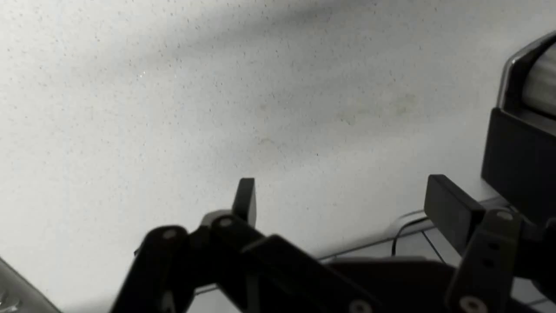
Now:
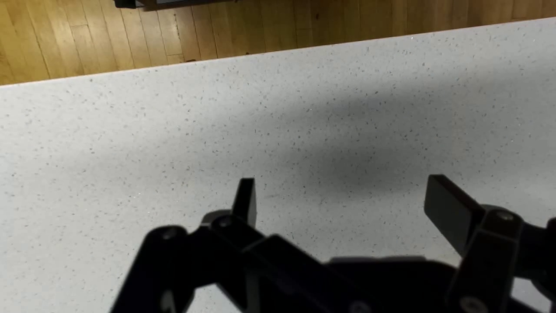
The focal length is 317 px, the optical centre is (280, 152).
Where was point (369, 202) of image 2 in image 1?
[332, 60]
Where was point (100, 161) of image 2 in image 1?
[106, 48]
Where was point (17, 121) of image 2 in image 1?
[30, 19]
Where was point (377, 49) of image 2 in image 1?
out of view
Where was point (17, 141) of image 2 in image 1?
[35, 38]
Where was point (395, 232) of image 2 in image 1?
[357, 84]
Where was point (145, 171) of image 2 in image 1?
[145, 52]
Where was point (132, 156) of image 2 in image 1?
[131, 40]
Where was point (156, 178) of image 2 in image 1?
[155, 58]
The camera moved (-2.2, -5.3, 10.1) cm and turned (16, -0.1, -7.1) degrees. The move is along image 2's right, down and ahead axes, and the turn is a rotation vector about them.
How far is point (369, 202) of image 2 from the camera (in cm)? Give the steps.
Match in image 1: (332, 60)
Lens distortion: small
Corrected for the turn = (332, 60) rotated by (-16, 0.1, 7.1) degrees = (336, 158)
Shift in y = 158 - 202 = -44 px
Pixels from centre = 158 - 152 = 6 px
Depth = (focal length · move down - pixels from centre · move ahead) / shift = (317 · (-5.3) - 6 · 10.1) / (-44) = (-1680.1 - 60.6) / (-44) = -1740.7 / (-44) = 39.6 cm
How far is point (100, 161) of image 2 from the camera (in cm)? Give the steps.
Match in image 1: (106, 48)
Lens distortion: small
Corrected for the turn = (106, 48) rotated by (-16, 0.1, 7.1) degrees = (125, 121)
Shift in y = 121 - 161 = -40 px
Pixels from centre = 121 - 152 = -31 px
Depth = (focal length · move down - pixels from centre · move ahead) / shift = (317 · (-5.3) - (-31) · 10.1) / (-40) = (-1680.1 - (-313.1)) / (-40) = -1367 / (-40) = 34.2 cm
